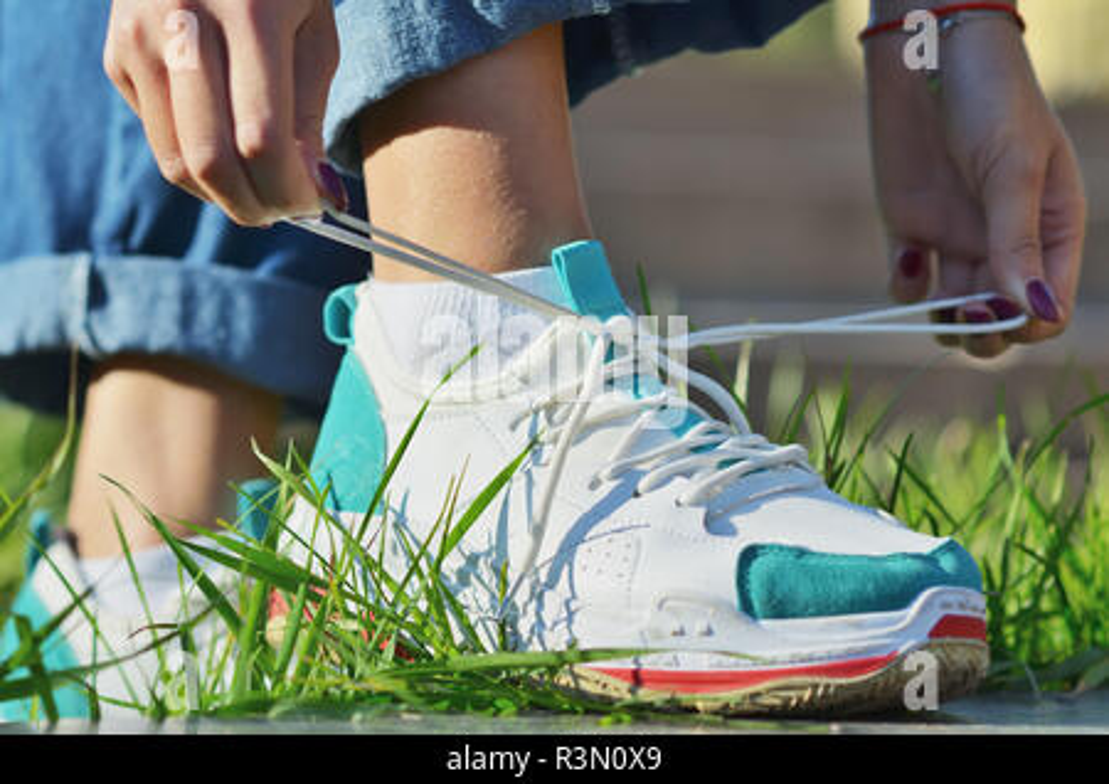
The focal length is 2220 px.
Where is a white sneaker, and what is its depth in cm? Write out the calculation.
Position in the image: (646, 523)
Edges: (336, 385), (977, 676)
Size in the image = √((977 - 336)² + (676 - 385)²) = 704 px
Physical size ≈ 25.0 cm
Distance from the camera = focal length × physical size / size in the image = 2220 × 25.0 / 704 = 78.8 cm
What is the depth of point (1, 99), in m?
1.144
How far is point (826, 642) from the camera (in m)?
0.750
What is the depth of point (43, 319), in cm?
109.2
